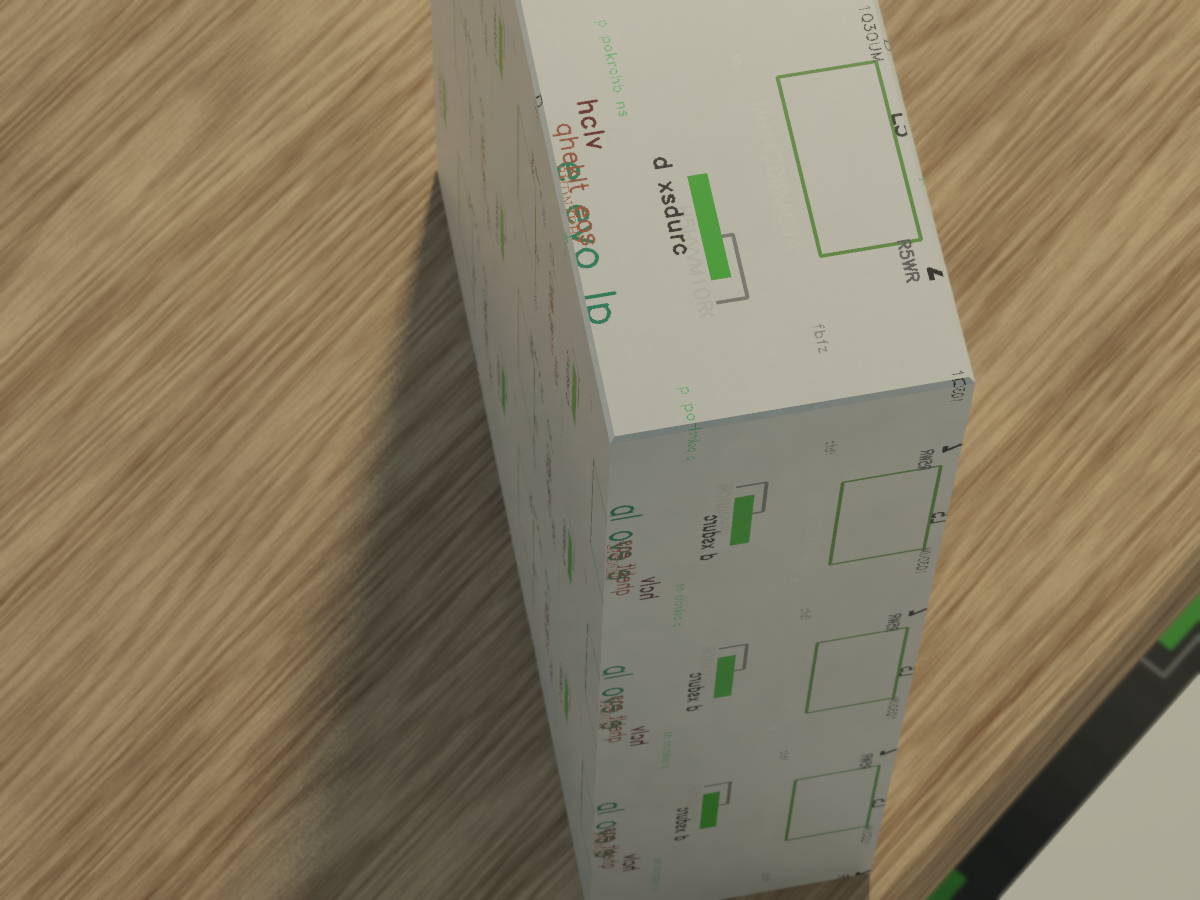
depth from camera for the spot at (838, 668)
Answer:
72 centimeters.
Tell me whether the spot at (822, 280) is closer to the camera than the spot at (653, 767). Return a boolean.
Answer:
True
Depth-wise, which is further back, the spot at (418, 124) or the spot at (527, 421)?
Answer:
The spot at (418, 124).
How far away does the spot at (327, 860) sit from the point where this was shot?
Answer:
82 centimeters.
How far is the spot at (583, 683) from where the picture was taken?
Answer:
74 centimeters.
Distance between the spot at (822, 280) and the spot at (418, 124) please
Answer:
26 centimeters.
Could you work out the distance between the spot at (583, 683) and the spot at (653, 767)?
Answer:
2 centimeters.
